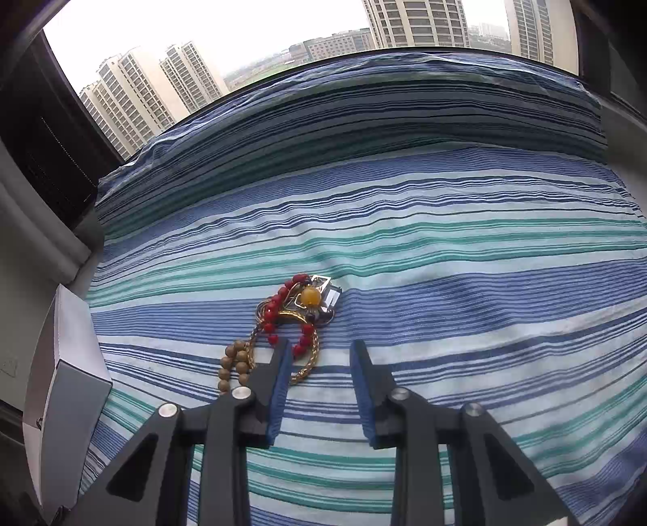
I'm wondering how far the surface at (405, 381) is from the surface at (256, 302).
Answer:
15.8 cm
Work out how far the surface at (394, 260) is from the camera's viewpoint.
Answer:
21.9 cm
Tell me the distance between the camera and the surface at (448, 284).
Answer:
18.9 cm
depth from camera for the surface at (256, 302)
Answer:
24.3 cm
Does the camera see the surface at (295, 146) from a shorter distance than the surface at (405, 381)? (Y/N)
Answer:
N
